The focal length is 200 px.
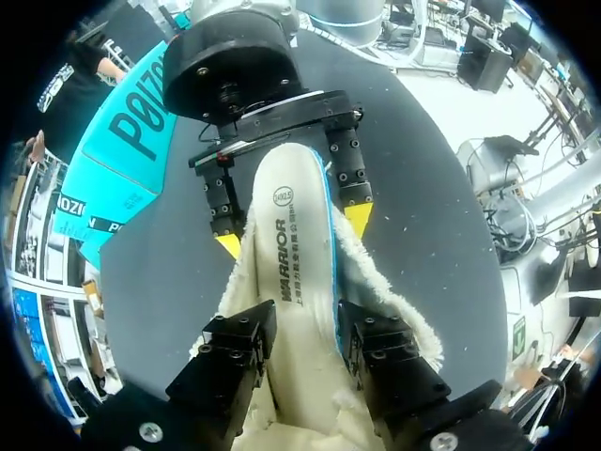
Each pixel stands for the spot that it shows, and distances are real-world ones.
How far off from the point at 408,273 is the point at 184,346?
10.77 inches

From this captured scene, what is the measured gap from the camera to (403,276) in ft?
0.524

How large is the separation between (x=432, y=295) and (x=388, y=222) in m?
0.085

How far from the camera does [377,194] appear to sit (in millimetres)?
198

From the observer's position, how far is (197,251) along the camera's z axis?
240 mm

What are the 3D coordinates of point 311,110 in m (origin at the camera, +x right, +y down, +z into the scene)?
(0.008, -0.083, 0.124)

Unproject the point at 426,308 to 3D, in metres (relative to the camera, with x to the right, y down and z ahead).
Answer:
(0.114, 0.073, 0.141)

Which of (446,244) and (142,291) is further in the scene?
(142,291)

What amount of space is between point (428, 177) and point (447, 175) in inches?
1.11

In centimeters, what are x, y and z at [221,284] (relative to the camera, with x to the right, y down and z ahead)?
(-9.0, 6.6, 21.0)

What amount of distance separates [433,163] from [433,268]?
0.129m

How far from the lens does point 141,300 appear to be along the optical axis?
0.244 m

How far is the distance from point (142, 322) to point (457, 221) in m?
0.466

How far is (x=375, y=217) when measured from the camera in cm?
19.0

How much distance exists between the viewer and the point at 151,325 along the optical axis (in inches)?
8.60

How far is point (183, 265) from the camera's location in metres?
0.239

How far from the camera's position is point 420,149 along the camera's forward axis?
8.11 inches

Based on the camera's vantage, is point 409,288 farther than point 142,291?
No

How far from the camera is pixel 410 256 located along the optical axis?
0.165 metres

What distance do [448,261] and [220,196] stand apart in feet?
0.701
